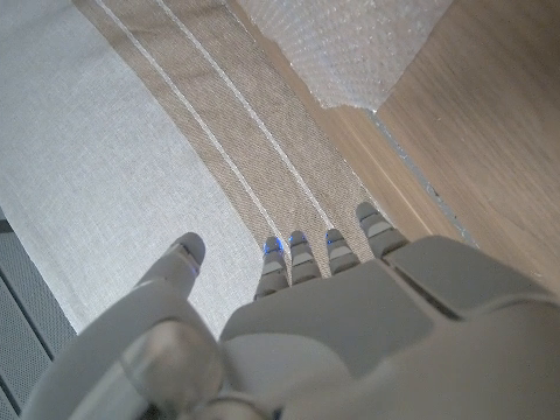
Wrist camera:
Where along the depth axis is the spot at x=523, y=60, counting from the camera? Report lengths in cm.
The depth is 11.5 cm.

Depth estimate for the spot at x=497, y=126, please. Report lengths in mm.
About 150 mm.

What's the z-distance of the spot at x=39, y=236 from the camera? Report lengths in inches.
The spot at x=39, y=236 sits about 28.0 in away.

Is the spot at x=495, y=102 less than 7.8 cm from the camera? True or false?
False.

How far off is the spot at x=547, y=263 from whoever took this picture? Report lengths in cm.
Maybe 18.7 cm.

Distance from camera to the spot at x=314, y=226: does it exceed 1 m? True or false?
False.

